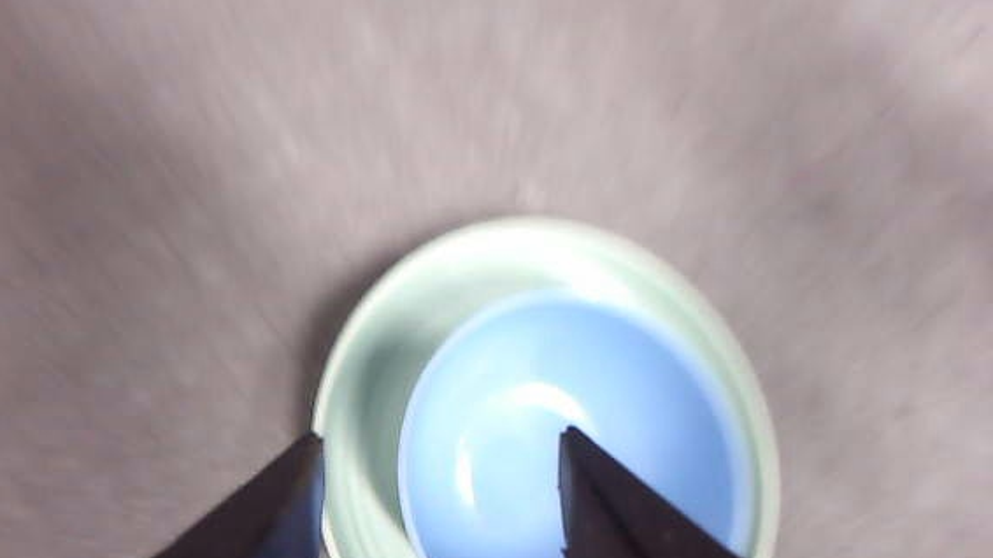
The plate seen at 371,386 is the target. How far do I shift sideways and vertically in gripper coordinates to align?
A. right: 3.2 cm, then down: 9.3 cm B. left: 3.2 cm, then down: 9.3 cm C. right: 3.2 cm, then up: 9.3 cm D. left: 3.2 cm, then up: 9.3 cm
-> B
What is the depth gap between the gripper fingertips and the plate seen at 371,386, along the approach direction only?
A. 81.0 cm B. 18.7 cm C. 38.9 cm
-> B
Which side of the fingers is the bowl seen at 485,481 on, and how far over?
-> right: 1.6 cm
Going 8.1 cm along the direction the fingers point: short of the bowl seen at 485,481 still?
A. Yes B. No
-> A
